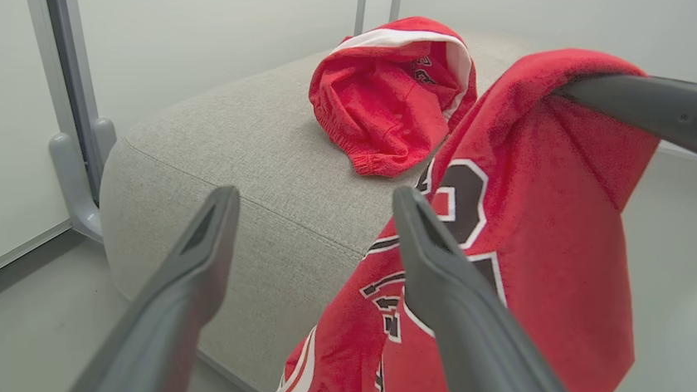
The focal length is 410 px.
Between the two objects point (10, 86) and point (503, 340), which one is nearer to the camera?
point (503, 340)

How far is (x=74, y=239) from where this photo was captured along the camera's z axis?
76.8 centimetres

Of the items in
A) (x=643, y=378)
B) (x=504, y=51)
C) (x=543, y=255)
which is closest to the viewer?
(x=543, y=255)

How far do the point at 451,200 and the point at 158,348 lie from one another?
0.501 ft

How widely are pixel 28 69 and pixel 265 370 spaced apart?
21.59 inches

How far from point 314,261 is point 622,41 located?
1195 mm

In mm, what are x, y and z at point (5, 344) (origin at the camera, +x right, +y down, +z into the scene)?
(-511, 223, 576)

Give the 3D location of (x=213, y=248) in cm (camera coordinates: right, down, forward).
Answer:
(-2.7, 1.1, 8.1)

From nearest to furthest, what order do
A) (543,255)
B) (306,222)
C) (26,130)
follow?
(543,255), (306,222), (26,130)

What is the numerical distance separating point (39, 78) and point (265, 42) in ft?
1.847

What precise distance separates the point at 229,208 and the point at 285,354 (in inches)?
12.89

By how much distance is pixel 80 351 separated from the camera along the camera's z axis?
0.580 meters

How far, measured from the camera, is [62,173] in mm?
656

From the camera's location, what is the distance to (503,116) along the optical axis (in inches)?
7.19

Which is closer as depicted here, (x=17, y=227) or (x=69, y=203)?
(x=17, y=227)

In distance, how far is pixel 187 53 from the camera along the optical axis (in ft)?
2.669

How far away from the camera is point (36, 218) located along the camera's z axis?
25.43 inches

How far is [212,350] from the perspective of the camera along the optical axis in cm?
46.2

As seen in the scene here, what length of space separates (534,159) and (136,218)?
1.335 feet

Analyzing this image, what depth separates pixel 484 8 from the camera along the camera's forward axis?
1.239 m

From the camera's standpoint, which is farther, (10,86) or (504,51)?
(504,51)

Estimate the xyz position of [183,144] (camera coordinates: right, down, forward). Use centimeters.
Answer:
(-18.0, -5.7, 43.2)

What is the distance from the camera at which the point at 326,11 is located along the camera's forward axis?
1232mm
